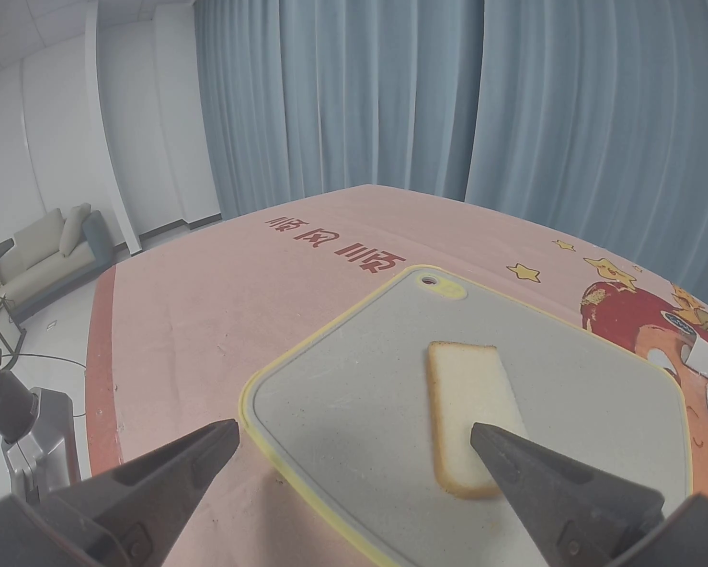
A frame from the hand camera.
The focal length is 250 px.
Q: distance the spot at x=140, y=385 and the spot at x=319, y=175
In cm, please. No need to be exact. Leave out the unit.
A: 153
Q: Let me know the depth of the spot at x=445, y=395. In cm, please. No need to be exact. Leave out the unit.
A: 11
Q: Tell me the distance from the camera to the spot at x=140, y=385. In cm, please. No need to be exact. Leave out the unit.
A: 12
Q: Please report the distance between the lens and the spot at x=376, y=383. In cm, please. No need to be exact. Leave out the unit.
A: 13
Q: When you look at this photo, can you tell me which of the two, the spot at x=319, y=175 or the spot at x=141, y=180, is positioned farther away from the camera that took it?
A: spot at x=141, y=180
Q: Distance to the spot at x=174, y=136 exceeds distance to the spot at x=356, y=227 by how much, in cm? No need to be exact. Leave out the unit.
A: 198
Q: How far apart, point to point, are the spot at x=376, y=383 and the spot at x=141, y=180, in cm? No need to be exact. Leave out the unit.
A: 369
